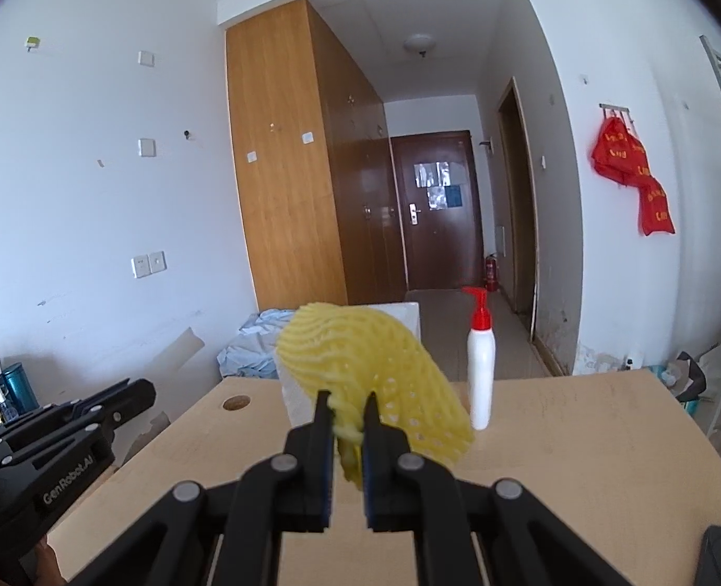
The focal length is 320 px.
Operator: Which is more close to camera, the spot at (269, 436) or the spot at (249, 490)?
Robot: The spot at (249, 490).
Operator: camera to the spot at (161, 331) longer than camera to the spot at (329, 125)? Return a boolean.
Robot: False
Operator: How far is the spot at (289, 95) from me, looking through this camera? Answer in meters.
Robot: 1.52 meters.
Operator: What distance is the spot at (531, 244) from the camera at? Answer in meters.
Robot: 2.62 meters.
